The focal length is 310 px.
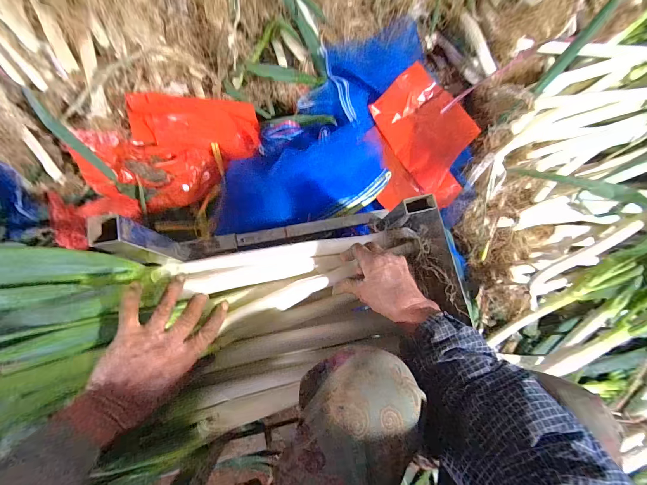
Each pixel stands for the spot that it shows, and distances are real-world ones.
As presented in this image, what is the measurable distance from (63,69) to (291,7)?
0.416 metres

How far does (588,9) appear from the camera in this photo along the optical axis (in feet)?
1.868

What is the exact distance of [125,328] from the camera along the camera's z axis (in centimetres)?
31.7

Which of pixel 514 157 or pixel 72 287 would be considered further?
pixel 514 157

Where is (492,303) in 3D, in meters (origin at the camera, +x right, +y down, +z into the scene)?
(0.371, 0.135, 0.673)

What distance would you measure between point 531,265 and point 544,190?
159mm

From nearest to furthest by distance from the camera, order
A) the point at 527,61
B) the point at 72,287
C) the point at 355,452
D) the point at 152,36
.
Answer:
the point at 355,452, the point at 72,287, the point at 152,36, the point at 527,61

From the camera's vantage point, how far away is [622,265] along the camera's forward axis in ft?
1.993

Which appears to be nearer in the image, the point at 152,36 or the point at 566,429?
the point at 566,429

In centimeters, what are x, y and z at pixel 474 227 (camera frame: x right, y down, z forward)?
(30.3, -3.1, 61.4)

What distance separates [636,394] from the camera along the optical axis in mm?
639

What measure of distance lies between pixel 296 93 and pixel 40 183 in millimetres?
583

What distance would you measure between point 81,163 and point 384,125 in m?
0.634

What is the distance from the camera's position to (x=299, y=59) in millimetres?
550

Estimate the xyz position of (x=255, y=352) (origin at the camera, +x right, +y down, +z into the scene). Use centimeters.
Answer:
(-9.3, 15.0, 42.0)

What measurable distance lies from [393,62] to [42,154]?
752 mm

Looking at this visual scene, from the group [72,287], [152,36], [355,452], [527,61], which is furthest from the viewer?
[527,61]

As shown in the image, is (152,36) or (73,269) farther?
(152,36)

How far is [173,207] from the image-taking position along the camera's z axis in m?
0.668

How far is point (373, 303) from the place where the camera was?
383 mm

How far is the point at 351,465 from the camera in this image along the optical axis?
0.819 feet

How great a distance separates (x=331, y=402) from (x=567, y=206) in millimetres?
624

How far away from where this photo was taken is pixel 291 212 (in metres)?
0.551
